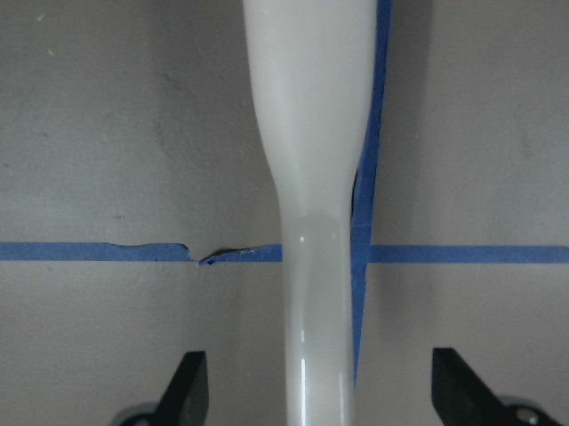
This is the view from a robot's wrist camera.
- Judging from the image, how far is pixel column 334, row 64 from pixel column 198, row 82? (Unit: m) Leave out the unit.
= 0.076
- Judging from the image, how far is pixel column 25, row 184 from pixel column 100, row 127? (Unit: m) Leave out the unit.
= 0.047
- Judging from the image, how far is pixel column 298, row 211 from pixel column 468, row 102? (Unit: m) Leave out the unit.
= 0.099
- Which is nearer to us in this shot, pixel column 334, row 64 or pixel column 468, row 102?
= pixel column 334, row 64
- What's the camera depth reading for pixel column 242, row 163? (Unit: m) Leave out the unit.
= 0.186
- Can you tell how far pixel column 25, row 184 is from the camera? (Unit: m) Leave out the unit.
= 0.189
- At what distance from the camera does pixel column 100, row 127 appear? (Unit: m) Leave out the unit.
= 0.180
